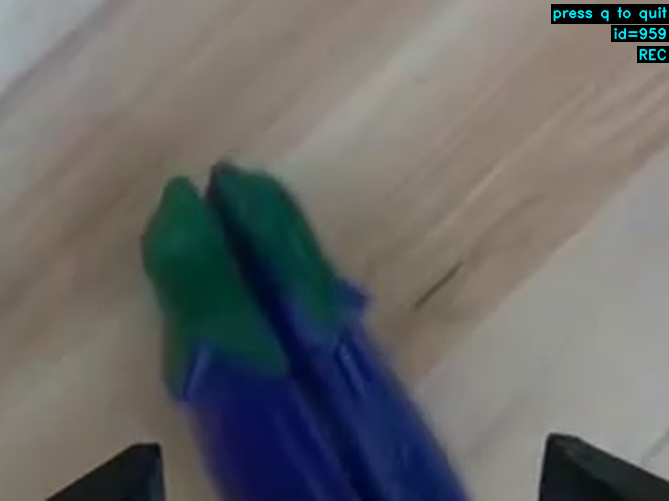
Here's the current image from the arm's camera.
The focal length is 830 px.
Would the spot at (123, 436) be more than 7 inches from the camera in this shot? No
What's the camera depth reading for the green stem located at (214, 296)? Roughly 4.1 inches.
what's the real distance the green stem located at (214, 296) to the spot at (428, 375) They're about 1.9 inches apart.
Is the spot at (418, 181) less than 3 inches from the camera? No
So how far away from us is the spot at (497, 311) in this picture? Depth: 5.6 inches.
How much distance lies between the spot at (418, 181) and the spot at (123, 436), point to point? Somewhere around 2.4 inches.
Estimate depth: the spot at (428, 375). Maybe 5.5 inches.
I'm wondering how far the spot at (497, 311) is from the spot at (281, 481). Estimated: 2.1 inches.
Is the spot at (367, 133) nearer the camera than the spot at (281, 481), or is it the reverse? The spot at (281, 481) is closer.
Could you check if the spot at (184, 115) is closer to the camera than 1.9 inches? No
